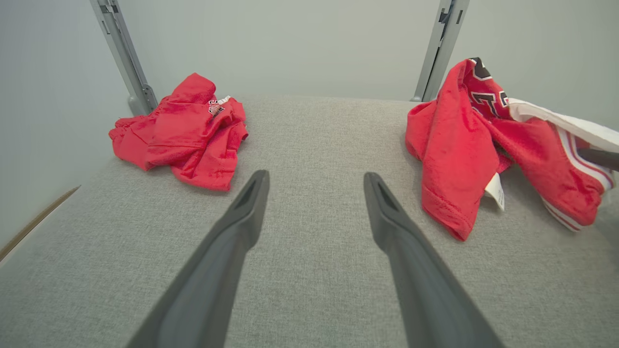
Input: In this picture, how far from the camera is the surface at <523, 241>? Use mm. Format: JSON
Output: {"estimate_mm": 214}
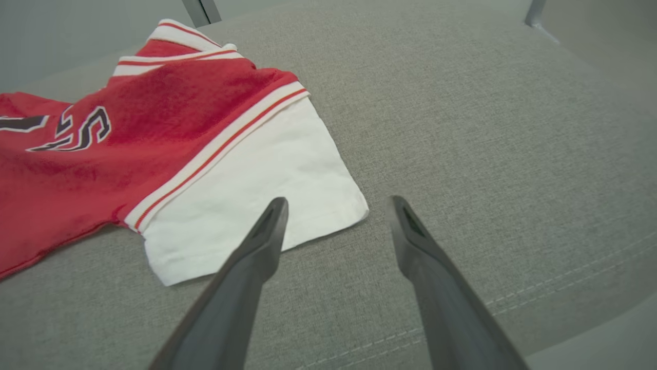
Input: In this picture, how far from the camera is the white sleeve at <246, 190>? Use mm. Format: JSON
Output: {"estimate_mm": 173}
